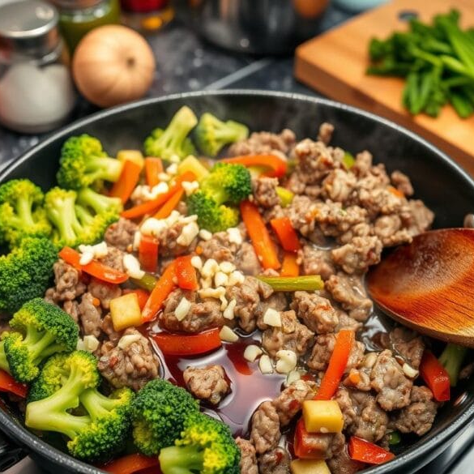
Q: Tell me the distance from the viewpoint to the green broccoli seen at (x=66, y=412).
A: Around 433 mm
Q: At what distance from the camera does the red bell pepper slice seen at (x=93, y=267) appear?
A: Around 476 mm
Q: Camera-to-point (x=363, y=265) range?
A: Around 490 mm
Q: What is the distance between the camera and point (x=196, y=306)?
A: Around 454 mm
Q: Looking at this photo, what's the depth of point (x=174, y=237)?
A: Around 484 mm
